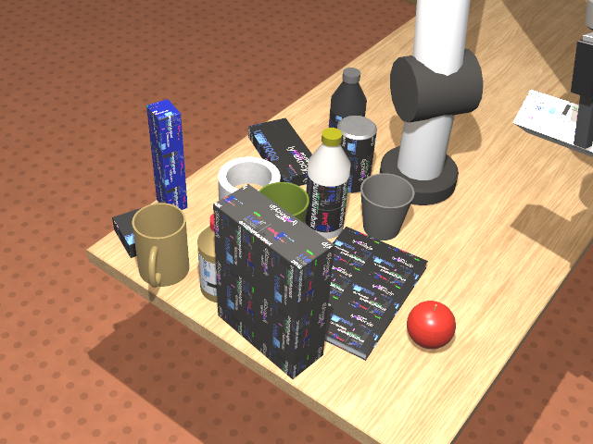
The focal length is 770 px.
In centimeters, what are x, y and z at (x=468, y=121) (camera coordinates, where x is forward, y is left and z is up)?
(150.2, -33.5, 19.6)

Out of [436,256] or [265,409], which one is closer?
[436,256]

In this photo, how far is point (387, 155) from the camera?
1354 millimetres

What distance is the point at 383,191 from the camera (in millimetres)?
1260

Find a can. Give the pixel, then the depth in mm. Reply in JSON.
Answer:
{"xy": [358, 148], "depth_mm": 1259}

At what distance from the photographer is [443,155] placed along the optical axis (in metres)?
1.290

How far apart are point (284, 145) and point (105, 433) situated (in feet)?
2.648

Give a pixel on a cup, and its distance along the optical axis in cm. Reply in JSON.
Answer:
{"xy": [388, 196], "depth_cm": 126.3}

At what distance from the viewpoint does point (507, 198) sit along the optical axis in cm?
133.7

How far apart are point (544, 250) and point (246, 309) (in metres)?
0.517

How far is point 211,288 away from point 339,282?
19.1 centimetres

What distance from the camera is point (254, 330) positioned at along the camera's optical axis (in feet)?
3.455

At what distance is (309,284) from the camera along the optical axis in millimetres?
931

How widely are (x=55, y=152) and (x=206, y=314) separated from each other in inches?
59.64

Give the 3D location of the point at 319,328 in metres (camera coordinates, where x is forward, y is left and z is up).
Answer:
(1.016, -0.030, -0.141)

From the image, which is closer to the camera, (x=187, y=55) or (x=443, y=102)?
(x=443, y=102)

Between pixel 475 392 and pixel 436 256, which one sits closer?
pixel 475 392

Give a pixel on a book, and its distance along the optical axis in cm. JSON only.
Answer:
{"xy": [367, 289], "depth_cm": 114.4}

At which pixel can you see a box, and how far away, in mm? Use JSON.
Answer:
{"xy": [271, 278], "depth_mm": 950}

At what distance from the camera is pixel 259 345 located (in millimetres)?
1062

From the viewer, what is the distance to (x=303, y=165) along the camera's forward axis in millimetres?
1340
